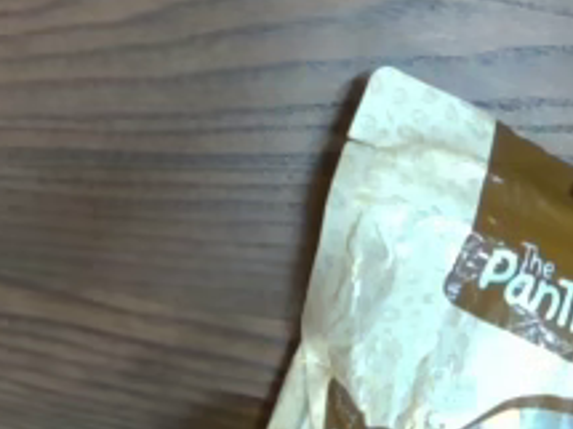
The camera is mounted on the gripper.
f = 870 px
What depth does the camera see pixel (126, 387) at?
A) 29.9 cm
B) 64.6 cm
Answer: A)
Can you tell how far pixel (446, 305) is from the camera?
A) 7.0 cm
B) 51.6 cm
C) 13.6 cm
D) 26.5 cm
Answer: D)
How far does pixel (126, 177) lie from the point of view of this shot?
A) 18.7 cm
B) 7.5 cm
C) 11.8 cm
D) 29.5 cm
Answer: D)
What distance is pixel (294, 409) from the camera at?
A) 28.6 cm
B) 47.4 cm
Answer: A)
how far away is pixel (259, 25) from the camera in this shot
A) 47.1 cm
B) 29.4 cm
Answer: B)
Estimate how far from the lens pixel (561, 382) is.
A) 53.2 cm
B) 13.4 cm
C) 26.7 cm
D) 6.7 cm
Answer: C)
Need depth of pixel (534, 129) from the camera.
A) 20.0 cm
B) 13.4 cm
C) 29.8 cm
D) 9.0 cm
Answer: C)
